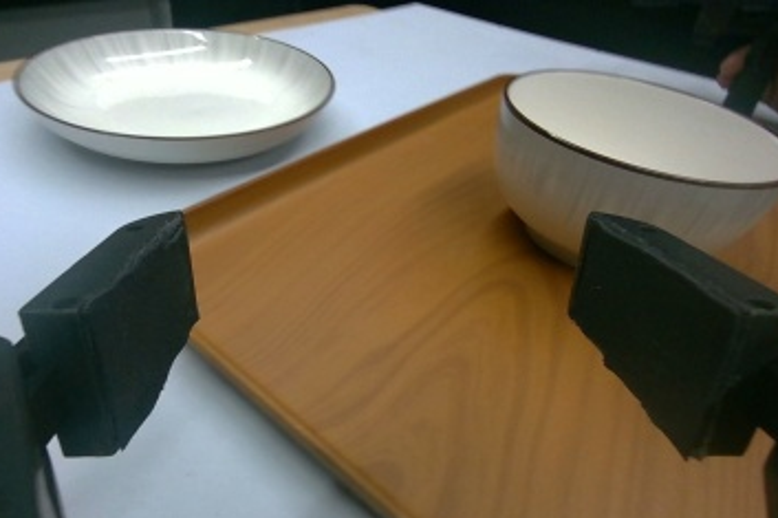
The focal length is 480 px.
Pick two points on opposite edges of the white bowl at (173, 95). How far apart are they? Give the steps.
Physical size ≈ 16.7 cm
Edge pixels: (18, 95), (331, 95)
Size in the image = 331 − 18 = 313 px
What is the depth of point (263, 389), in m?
0.142
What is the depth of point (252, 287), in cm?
18.8
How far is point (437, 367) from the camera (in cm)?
16.7
